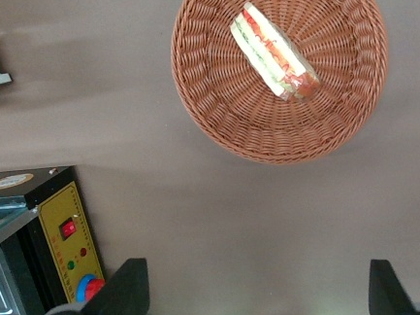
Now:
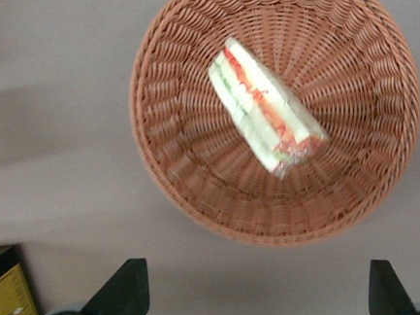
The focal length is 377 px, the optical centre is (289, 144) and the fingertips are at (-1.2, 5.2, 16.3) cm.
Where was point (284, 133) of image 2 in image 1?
[288, 69]
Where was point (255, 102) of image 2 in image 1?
[267, 49]
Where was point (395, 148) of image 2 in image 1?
[369, 89]
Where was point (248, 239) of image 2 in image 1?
[257, 157]
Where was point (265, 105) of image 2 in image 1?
[274, 50]
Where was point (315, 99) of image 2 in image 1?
[310, 52]
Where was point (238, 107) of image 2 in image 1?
[254, 52]
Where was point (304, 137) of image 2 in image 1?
[302, 72]
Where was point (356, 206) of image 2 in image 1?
[339, 133]
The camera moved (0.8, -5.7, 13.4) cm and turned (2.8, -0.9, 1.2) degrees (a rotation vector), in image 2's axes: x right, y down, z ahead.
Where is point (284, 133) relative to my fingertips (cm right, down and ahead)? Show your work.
In image 1: (288, 69)
Lens distortion: small
Corrected for the turn = (288, 69) rotated by (-2.8, 0.9, -1.2) degrees = (293, 88)
Shift in y = 88 - 133 = -45 px
Pixels from centre = 88 - 144 = -56 px
Depth = (focal length * move down - pixels from centre * move ahead) / shift = (377 * (-5.7) - (-56) * 13.4) / (-45) = (-2148.9 - (-750.4)) / (-45) = -1398.5 / (-45) = 31.1 cm
Right of the camera = (x - centre x) * depth / focal length = (284 - 289) * 31.1 / 377 = -0.4 cm
Down from the camera = (y - centre y) * depth / focal length = (133 - 144) * 31.1 / 377 = -0.9 cm
From the fingertips = (right, down, depth) - fingertips = (-0.4, -0.9, 31.1) - (-1.2, 5.2, 16.3) = (0.8, -6.1, 14.8) cm
Between the fingers? no
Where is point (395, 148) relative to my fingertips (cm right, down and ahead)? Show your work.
In image 1: (369, 89)
Lens distortion: small
Corrected for the turn = (369, 89) rotated by (-2.8, 0.9, -1.2) degrees = (374, 106)
Shift in y = 106 - 148 = -42 px
Pixels from centre = 106 - 144 = -38 px
Depth = (focal length * move down - pixels from centre * move ahead) / shift = (377 * (-5.7) - (-38) * 13.4) / (-42) = (-2148.9 - (-509.2)) / (-42) = -1639.7 / (-42) = 39.0 cm
Right of the camera = (x - centre x) * depth / focal length = (395 - 289) * 39.0 / 377 = 11.0 cm
Down from the camera = (y - centre y) * depth / focal length = (148 - 144) * 39.0 / 377 = 0.4 cm
From the fingertips = (right, down, depth) - fingertips = (11.0, 0.4, 39.0) - (-1.2, 5.2, 16.3) = (12.2, -4.8, 22.7) cm
Between the fingers? no
